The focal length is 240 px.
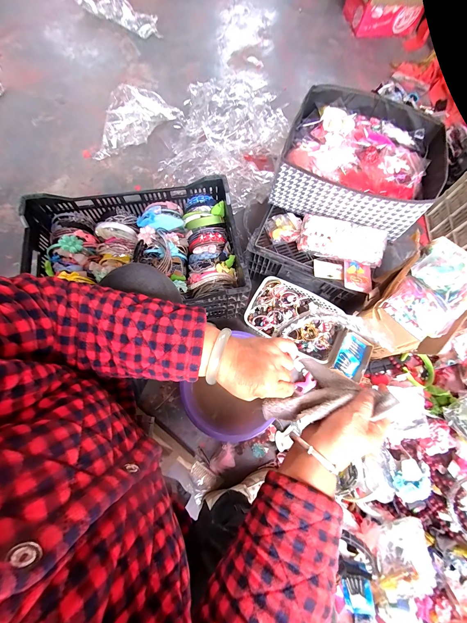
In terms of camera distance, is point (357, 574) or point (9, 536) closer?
point (9, 536)

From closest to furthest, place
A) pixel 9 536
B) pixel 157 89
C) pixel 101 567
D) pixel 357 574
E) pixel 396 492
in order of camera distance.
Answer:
pixel 9 536, pixel 101 567, pixel 357 574, pixel 396 492, pixel 157 89

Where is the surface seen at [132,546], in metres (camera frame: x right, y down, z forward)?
(-0.081, 0.188, 0.190)

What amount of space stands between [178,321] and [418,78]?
1.963 m

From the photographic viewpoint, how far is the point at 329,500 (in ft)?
0.815

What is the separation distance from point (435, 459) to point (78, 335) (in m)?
0.989

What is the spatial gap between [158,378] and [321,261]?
609 millimetres

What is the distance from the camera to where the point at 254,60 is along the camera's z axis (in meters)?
1.312

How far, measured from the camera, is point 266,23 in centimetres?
142.9

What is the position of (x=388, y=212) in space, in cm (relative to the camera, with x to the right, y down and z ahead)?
(40.3, -25.7, 62.3)

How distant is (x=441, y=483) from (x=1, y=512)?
0.988 meters

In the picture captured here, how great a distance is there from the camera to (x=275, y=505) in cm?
25.3

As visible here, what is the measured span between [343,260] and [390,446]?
1.896ft

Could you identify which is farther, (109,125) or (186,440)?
(109,125)

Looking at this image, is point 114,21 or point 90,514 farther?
point 114,21

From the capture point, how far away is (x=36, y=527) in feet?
0.471

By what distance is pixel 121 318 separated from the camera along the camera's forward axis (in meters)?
0.282

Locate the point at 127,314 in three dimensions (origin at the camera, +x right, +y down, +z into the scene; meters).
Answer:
(-0.127, 0.003, 0.285)

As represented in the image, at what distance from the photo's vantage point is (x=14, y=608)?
121mm

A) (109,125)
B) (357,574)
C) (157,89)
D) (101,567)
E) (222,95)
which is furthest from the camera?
(157,89)

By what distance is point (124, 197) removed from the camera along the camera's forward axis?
754mm

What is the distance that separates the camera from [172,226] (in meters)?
0.758

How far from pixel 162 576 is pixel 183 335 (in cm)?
21.0
